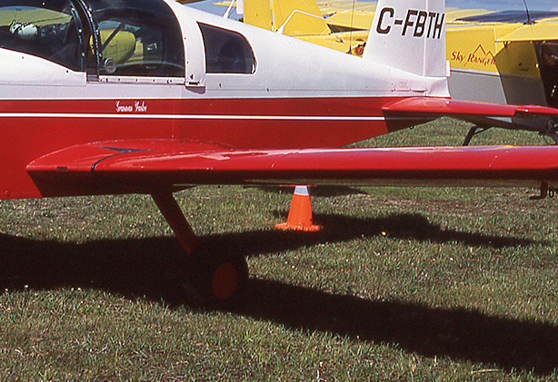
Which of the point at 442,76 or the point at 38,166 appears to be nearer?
the point at 38,166

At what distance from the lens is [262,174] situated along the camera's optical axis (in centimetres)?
522

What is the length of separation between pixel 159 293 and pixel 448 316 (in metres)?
2.01

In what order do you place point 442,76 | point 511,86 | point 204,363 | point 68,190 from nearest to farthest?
point 204,363 → point 68,190 → point 442,76 → point 511,86

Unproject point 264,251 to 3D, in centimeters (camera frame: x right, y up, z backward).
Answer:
(-14, -54, -792)

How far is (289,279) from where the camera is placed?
7.03m

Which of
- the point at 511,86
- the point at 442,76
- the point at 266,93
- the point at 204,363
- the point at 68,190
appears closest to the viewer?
the point at 204,363

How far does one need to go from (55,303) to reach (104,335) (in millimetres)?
748

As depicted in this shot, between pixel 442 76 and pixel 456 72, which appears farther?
pixel 456 72

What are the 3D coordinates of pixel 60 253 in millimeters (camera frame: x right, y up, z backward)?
(-1865, -538, -7515)

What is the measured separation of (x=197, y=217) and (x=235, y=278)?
10.2 feet

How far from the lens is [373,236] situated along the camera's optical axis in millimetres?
8793

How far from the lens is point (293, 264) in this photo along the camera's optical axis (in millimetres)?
7499

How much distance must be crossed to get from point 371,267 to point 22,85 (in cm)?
329

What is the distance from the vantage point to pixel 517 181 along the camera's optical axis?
14.4ft

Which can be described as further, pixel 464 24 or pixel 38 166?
pixel 464 24

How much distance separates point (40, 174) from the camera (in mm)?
5834

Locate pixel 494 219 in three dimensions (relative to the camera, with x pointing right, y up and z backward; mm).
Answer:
(2318, -295, -9902)

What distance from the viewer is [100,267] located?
280 inches

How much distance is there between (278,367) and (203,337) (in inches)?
24.5

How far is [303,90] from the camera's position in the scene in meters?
7.39

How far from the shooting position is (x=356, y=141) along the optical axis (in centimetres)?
815

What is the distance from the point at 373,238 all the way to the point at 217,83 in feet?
8.96
